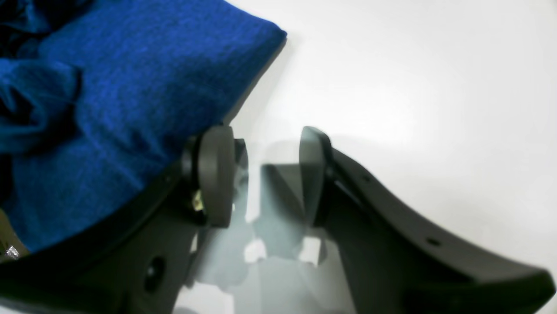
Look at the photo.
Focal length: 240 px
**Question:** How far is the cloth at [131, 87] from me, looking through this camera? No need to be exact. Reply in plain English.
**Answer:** It's 11 centimeters away.

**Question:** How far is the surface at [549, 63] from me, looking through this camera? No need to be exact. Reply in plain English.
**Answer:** It's 10 centimeters away.

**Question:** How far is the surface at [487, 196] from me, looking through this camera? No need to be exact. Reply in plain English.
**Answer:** It's 11 centimeters away.

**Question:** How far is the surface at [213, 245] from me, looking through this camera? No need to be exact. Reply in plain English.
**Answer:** It's 14 centimeters away.

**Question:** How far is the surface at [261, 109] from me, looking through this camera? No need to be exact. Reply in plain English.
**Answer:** It's 13 centimeters away.

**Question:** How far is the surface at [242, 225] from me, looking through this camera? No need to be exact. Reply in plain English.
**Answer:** It's 13 centimeters away.

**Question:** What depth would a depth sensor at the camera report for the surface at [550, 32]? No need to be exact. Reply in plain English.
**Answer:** The camera is 10 centimeters from the surface at [550, 32].

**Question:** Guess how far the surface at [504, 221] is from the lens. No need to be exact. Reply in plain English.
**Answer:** Depth: 11 centimeters.

